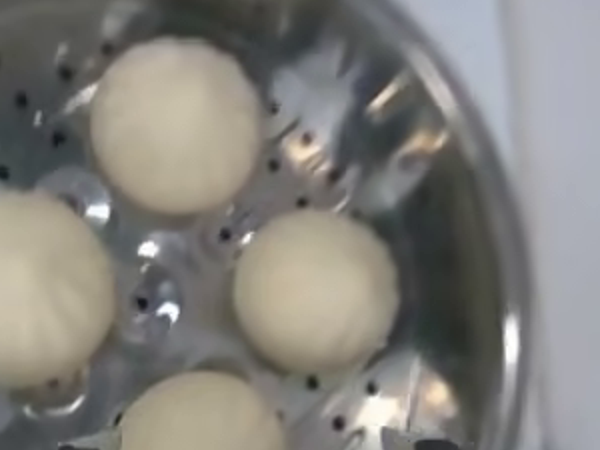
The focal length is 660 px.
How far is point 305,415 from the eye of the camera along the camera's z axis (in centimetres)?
29.7

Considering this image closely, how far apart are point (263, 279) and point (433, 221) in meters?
0.088

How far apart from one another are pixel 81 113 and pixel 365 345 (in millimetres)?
163

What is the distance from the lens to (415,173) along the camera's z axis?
12.31 inches

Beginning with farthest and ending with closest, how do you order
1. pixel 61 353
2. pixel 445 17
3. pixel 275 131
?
pixel 445 17, pixel 275 131, pixel 61 353

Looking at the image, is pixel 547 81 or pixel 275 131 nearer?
pixel 275 131

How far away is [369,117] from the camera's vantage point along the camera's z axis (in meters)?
0.319

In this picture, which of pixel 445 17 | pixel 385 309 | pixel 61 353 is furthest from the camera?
pixel 445 17

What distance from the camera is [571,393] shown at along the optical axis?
0.535 metres

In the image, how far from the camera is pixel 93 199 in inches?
11.37

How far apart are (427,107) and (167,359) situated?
158 millimetres

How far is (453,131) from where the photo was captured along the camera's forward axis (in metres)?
0.296

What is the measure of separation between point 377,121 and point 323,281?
3.58 inches

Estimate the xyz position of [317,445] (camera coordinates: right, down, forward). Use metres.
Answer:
(0.008, 0.100, 0.296)

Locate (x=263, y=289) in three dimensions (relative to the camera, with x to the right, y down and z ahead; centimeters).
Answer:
(-1.6, 2.6, 26.8)

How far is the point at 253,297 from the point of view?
0.271 meters

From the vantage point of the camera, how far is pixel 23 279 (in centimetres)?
23.1

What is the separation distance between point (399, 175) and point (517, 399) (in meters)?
0.113

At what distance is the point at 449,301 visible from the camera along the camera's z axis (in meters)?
0.304

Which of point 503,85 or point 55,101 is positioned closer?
point 55,101

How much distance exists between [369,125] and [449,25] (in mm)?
325

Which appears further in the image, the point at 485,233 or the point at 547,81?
the point at 547,81

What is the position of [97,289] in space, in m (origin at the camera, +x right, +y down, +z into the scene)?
(-0.079, 0.025, 0.250)
